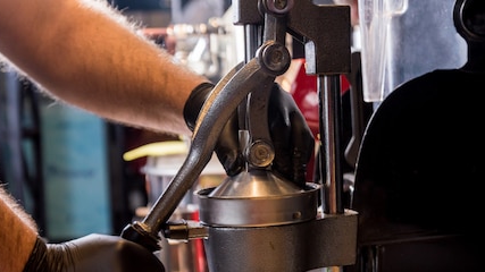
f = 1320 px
Can you estimate how far the metal pipe at x=332, y=195 is from the metal juicer lever at x=206, y=138? Reply in plain English. Answer: Just about 0.15 meters.
